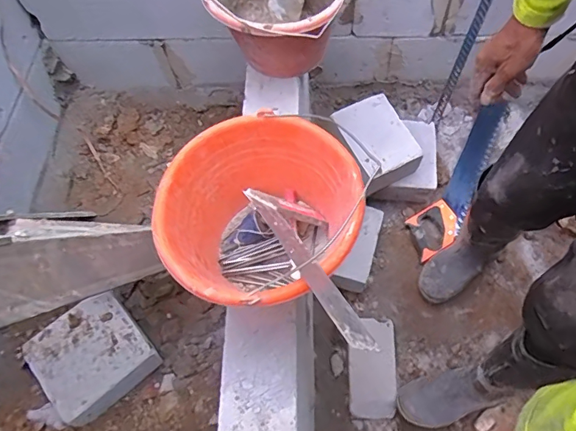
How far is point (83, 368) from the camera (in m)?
0.886
